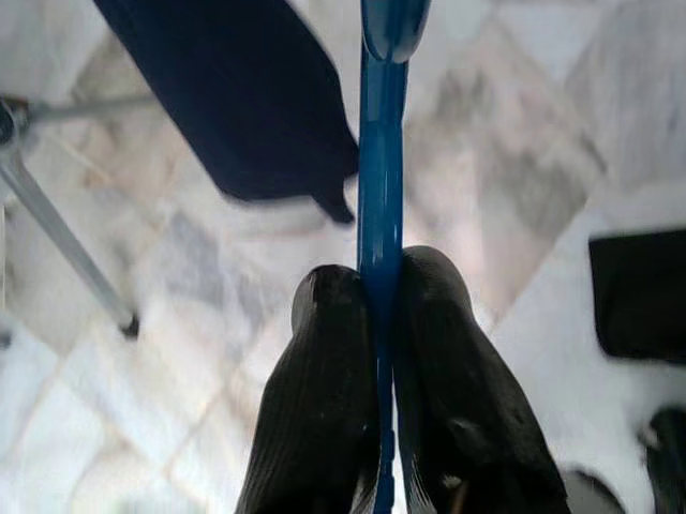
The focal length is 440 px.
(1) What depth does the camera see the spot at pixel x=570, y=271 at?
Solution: 0.664 m
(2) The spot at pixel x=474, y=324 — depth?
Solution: 0.071 m
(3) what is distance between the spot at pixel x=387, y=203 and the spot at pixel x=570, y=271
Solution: 0.664 m
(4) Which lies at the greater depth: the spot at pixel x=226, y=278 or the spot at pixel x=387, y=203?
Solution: the spot at pixel x=226, y=278
